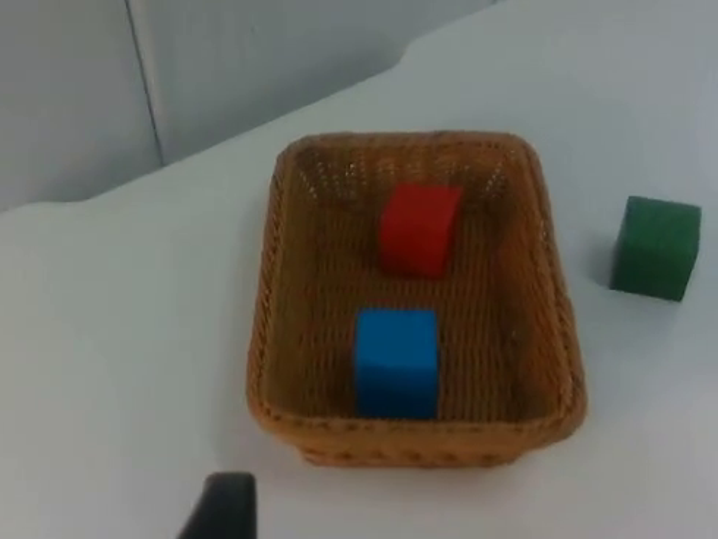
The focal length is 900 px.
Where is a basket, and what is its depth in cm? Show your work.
Position in the image: (264, 343)
Opposite edges: (257, 300), (569, 300)
Size in the image = 569 − 257 = 312 px
Actual size ≈ 19.5 cm
Distance = focal length × actual size ÷ size in the image = 900 × 19.5 ÷ 312 = 56.2 cm
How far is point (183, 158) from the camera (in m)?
0.84
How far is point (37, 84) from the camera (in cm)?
71.7
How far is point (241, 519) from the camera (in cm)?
9.9
